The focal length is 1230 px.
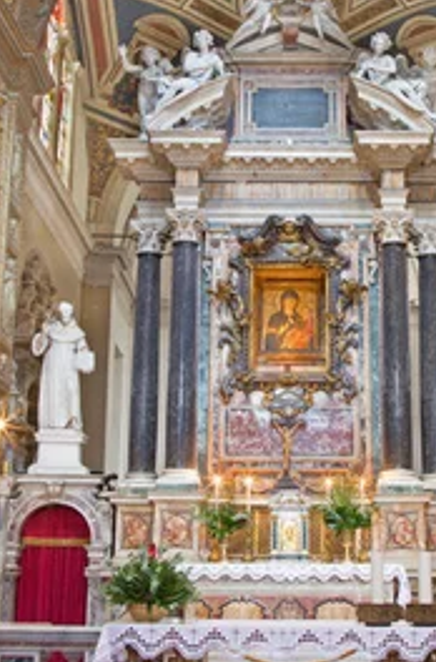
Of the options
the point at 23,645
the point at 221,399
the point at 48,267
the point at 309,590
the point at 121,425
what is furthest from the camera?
the point at 121,425

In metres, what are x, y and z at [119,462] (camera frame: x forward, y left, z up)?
(27.26, 2.13, -2.83)

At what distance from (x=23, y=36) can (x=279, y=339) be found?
538 centimetres

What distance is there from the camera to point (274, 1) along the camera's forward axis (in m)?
19.1

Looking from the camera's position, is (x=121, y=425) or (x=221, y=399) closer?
(x=221, y=399)

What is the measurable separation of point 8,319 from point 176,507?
10.2 feet

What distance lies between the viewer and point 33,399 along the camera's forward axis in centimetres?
1992

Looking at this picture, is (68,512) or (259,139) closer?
(68,512)

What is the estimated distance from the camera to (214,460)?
16.7 metres

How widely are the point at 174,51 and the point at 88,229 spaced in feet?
13.1

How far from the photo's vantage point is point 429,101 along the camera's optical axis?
714 inches

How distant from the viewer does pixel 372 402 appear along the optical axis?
16767mm

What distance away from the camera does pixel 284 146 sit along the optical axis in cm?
1779

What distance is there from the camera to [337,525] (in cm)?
1505

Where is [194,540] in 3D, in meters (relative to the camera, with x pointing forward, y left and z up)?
(15.49, 0.28, -2.56)

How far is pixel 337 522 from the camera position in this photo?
15027mm

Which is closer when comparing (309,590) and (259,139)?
(309,590)

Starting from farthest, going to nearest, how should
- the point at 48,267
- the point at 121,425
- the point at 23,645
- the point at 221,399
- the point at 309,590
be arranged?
the point at 121,425 > the point at 48,267 > the point at 221,399 > the point at 309,590 > the point at 23,645

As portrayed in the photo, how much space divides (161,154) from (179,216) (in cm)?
95

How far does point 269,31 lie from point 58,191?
16.0ft

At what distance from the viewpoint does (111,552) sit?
609 inches

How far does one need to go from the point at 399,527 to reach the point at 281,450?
2.00 meters

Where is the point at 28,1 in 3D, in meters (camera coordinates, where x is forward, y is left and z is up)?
(16.11, 2.51, 4.36)
